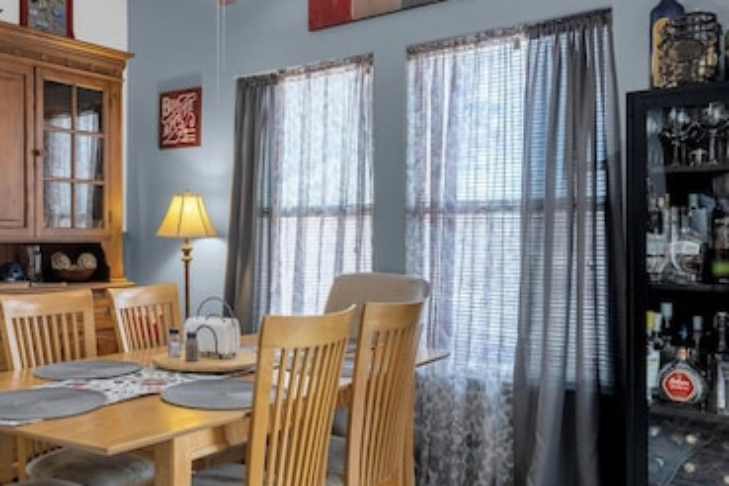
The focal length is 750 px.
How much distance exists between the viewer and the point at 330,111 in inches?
149

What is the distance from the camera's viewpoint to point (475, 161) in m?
3.38

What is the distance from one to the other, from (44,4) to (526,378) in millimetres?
3246

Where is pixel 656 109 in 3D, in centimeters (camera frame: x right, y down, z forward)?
(99, -46, 274)

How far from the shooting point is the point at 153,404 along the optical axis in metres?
1.97

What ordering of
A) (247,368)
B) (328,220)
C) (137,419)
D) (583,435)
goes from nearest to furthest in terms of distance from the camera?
(137,419), (247,368), (583,435), (328,220)

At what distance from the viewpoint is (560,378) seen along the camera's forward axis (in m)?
3.10

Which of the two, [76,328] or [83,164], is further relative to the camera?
[83,164]

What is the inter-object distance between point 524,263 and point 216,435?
1.70 meters

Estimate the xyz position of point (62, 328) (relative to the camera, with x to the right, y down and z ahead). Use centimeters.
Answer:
(-115, 33, 273)

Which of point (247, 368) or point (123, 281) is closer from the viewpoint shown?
point (247, 368)

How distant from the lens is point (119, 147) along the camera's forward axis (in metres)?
4.11

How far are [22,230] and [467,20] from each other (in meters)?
2.36

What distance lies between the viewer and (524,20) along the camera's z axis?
3259 mm

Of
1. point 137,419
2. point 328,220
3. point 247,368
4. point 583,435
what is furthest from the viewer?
point 328,220

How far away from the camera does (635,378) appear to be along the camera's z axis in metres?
2.73

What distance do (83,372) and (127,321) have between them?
63 cm

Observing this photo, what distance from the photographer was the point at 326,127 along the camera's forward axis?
380 cm

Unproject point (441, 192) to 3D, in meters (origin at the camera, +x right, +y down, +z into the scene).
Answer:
(0.34, -0.23, 3.45)

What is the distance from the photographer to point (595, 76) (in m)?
3.08

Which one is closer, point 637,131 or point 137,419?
point 137,419

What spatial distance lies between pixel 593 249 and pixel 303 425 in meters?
1.53

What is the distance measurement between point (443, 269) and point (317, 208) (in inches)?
30.1
